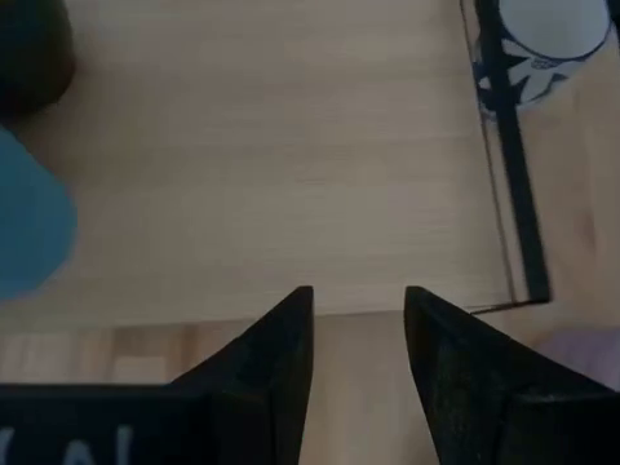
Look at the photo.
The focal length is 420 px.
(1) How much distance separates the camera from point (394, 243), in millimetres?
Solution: ~220 mm
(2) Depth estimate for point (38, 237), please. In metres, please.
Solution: ~0.190 m
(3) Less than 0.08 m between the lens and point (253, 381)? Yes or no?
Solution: yes
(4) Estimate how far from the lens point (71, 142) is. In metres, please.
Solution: ~0.234 m
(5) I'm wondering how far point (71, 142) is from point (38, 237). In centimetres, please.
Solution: ~6.8 cm
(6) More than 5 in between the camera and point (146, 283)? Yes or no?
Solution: yes
